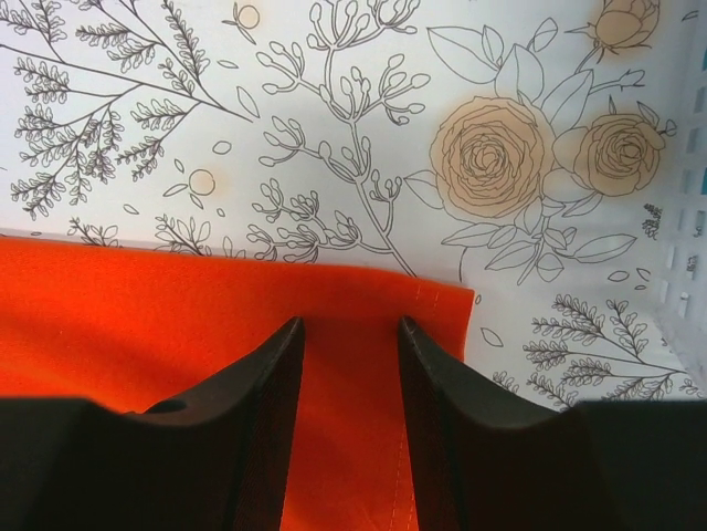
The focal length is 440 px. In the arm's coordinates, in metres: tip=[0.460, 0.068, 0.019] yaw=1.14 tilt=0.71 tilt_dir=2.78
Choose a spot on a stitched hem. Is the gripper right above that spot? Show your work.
Stitched hem: at (431, 304)
Spot straight below the gripper: (350, 323)
Gap right in the picture ≈ 0.028 m
Gap up in the picture ≈ 0.007 m
Picture right, in the arm's axes = (cos(yaw), sin(yaw)) = (cos(1.14), sin(1.14)) = (0.418, 0.909)
Picture up, in the arm's axes = (-sin(yaw), cos(yaw)) = (-0.909, 0.418)
Move = gap right × picture right + gap up × picture up = 0.028 × (0.418, 0.909) + 0.007 × (-0.909, 0.418) = (0.005, 0.028) m
New position = tip + move = (0.460, 0.068) + (0.005, 0.028) = (0.465, 0.096) m
Length of the move = √(0.005² + 0.028²) = 0.028 m
Lined up (within 0.02 m)? 0.028 ≥ 0.02, so no
